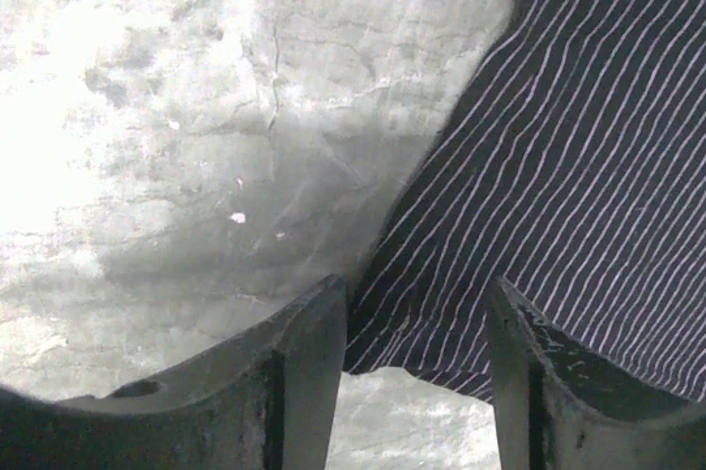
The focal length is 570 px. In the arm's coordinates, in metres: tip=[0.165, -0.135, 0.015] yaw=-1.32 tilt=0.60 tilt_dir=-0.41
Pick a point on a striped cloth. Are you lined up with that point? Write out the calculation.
Striped cloth: pixel (705, 167)
Where the gripper would land, going straight down: (403, 269)
Offset right in the picture ≈ 0.102 m
Offset up in the picture ≈ 0.018 m
Picture right, in the arm's axes = (cos(yaw), sin(yaw)) = (cos(-1.32), sin(-1.32)) = (0.248, -0.969)
Picture up, in the arm's axes = (-sin(yaw), cos(yaw)) = (0.969, 0.248)
Move = offset right × picture right + offset up × picture up = 0.102 × (0.248, -0.969) + 0.018 × (0.969, 0.248) = (0.043, -0.094) m
Target = tip + move = (0.165, -0.135) + (0.043, -0.094) = (0.208, -0.229) m
Distance to move = √(0.043² + (-0.094)²) = 0.103 m
Lined up (within 0.02 m)? 0.103 ≥ 0.02, so no
